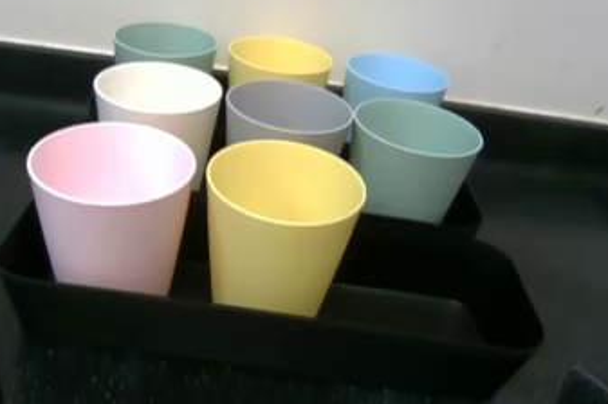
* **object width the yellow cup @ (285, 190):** 64 millimeters.
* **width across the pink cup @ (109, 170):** 66 millimeters.
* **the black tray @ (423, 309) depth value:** 348 millimeters.
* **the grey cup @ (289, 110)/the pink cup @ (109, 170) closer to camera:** The pink cup.
